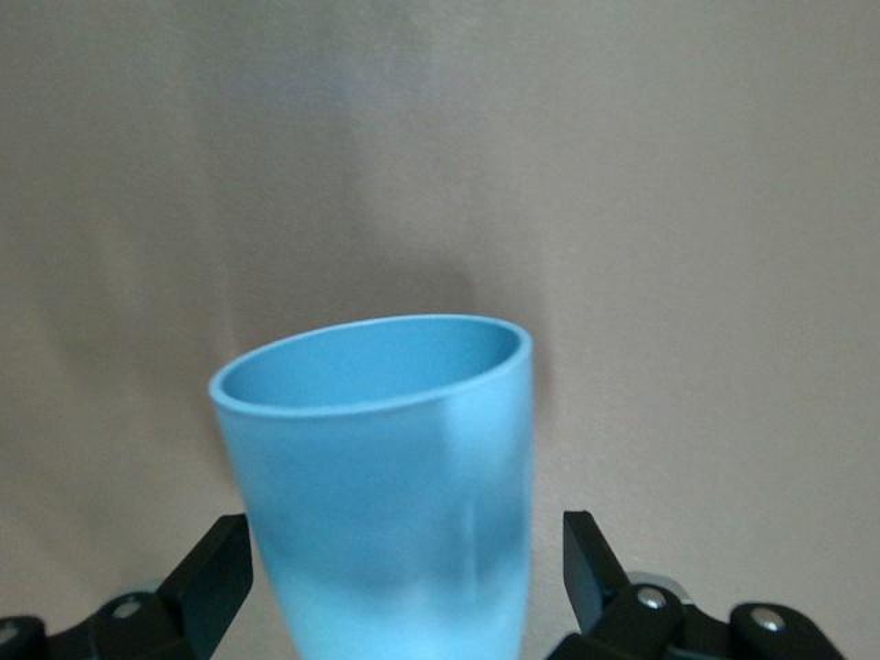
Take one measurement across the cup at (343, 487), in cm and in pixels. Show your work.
Physical size ≈ 8.1 cm
Opposite edges: (239, 487), (531, 487)
Size in the image = 531 − 239 = 292 px
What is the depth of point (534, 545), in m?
0.193
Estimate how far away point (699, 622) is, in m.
0.102
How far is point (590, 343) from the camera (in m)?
0.184
